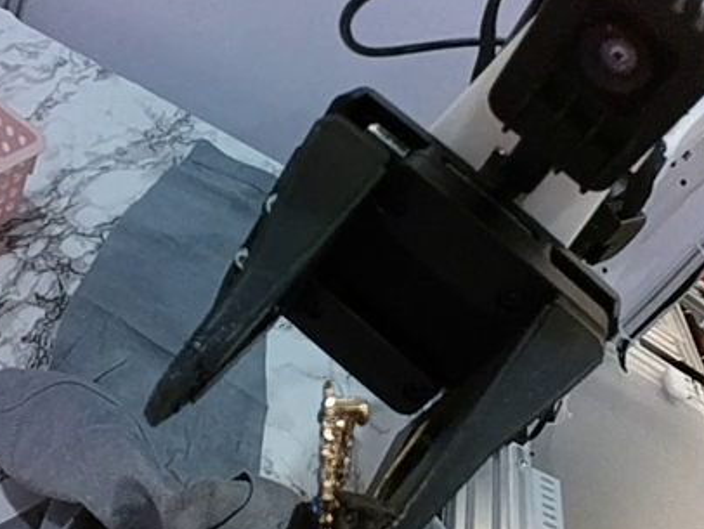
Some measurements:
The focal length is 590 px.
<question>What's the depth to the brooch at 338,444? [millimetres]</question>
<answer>It's 94 mm away.</answer>
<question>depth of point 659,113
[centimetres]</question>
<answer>Roughly 10.2 cm from the viewpoint.</answer>
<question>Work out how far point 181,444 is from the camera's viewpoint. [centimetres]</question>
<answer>I'd say 36.9 cm.</answer>
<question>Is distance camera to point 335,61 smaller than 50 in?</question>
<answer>yes</answer>
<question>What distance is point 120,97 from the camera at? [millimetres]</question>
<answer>626 mm or so.</answer>
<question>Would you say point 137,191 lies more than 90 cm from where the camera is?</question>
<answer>no</answer>
